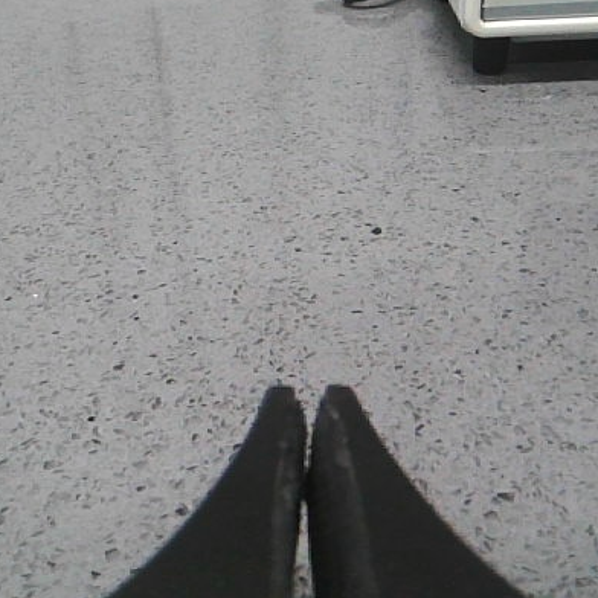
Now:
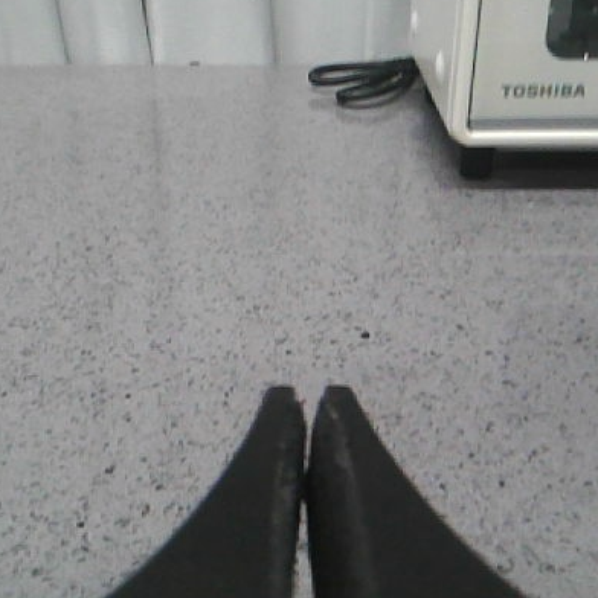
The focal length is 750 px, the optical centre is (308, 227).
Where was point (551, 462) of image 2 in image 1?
[571, 346]
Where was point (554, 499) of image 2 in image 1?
[575, 380]
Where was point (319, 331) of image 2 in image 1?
[329, 229]
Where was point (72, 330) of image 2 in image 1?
[76, 235]
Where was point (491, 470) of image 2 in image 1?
[509, 355]
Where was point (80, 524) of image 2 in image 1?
[90, 418]
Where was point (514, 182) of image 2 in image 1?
[530, 75]
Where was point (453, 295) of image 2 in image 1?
[468, 188]
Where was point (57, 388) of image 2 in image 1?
[62, 291]
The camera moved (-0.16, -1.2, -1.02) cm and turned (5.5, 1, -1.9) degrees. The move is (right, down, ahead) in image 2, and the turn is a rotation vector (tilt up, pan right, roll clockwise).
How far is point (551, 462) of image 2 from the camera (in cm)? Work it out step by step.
Match in image 1: (571, 346)
Lens distortion: small
With the camera's turn undone = (571, 346) rotated by (-5.5, -1, 1.9) degrees = (556, 429)
Disparity in y = 429 - 462 = -33 px
Pixels from centre = 429 - 227 = 202 px
Depth = (focal length * move down - pixels from centre * move ahead) / disparity = (750 * (-1.2) - 202 * (-1.02)) / (-33) = (-900 - (-206.04)) / (-33) = -693.96 / (-33) = 21.0 cm
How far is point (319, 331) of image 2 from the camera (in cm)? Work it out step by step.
Match in image 1: (329, 229)
Lens distortion: small
With the camera's turn undone = (329, 229) rotated by (-5.5, -1, 1.9) degrees = (315, 302)
Disparity in y = 302 - 331 = -29 px
Pixels from centre = 302 - 227 = 75 px
Depth = (focal length * move down - pixels from centre * move ahead) / disparity = (750 * (-1.2) - 75 * (-1.02)) / (-29) = (-900 - (-76.5)) / (-29) = -823.5 / (-29) = 28.4 cm
